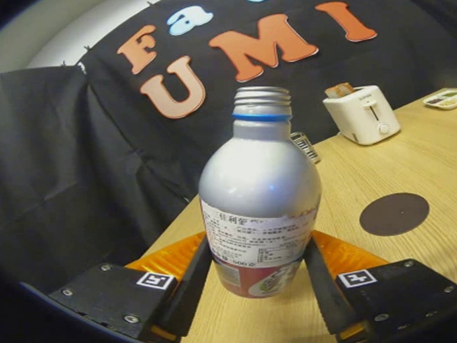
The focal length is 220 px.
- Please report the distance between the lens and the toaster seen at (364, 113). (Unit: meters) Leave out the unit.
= 0.465
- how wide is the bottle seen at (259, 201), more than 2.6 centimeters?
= yep
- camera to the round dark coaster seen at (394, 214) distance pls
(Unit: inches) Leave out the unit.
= 9.9
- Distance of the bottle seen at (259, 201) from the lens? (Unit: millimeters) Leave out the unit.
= 92
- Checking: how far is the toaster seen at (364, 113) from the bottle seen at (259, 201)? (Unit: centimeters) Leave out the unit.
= 48.7
